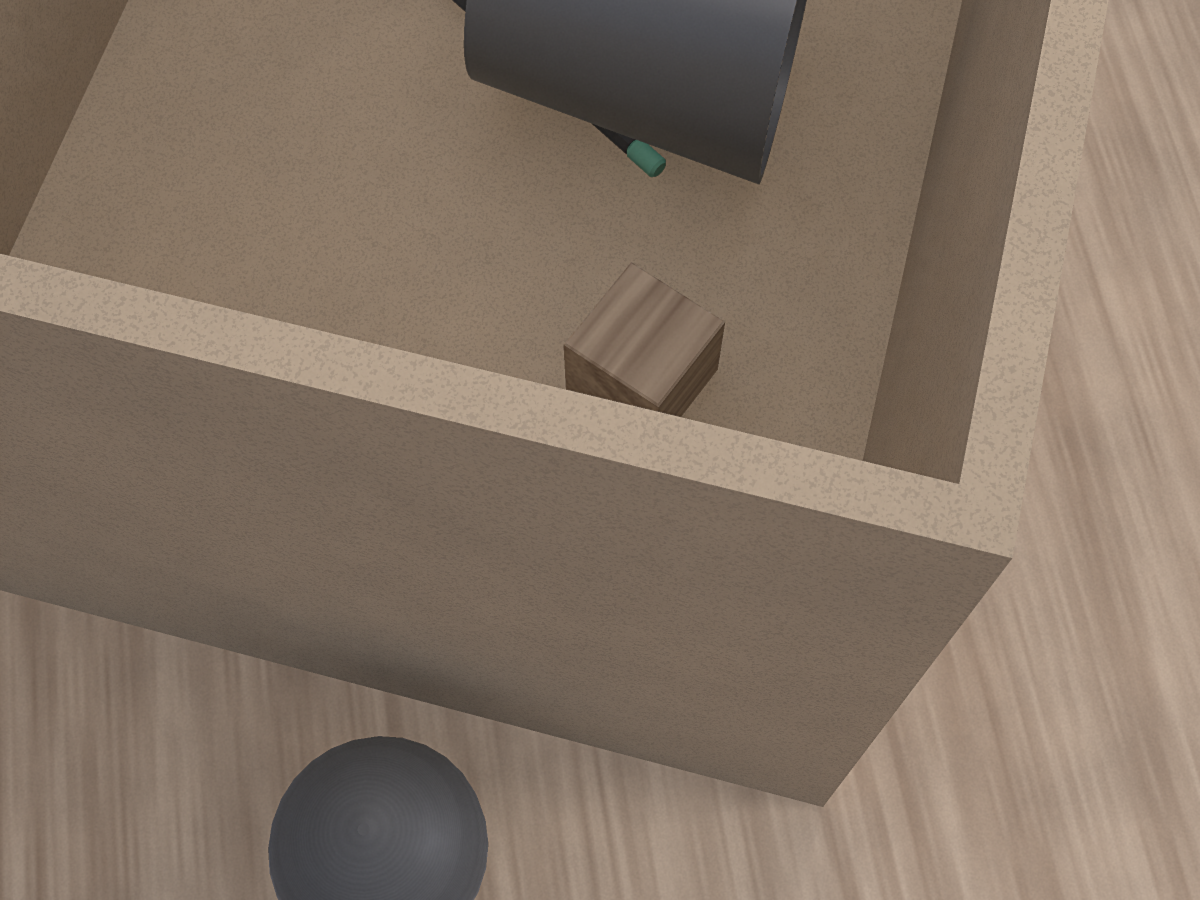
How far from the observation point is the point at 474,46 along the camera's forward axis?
474 millimetres

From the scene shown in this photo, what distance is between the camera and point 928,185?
1.577 feet

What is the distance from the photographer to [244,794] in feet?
1.44

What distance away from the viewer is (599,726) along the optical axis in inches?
16.47

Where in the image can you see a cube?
(644, 346)

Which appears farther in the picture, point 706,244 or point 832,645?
point 706,244

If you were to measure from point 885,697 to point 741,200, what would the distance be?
0.23m

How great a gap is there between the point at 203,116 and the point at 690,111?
0.17 metres

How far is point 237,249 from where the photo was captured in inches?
19.84

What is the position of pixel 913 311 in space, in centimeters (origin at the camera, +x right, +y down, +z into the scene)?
(8.4, -3.7, 41.7)

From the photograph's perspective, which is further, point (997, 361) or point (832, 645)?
point (832, 645)

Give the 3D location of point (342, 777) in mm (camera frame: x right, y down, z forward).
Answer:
(-64, 82, 389)

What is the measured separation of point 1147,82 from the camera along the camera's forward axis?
53.1cm

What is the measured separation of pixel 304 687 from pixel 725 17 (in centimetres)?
22.8

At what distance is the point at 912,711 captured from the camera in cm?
44.9

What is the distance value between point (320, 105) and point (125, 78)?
0.223 ft

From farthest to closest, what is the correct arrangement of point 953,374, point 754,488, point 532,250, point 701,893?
point 532,250 → point 701,893 → point 953,374 → point 754,488

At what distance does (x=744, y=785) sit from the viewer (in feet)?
1.44
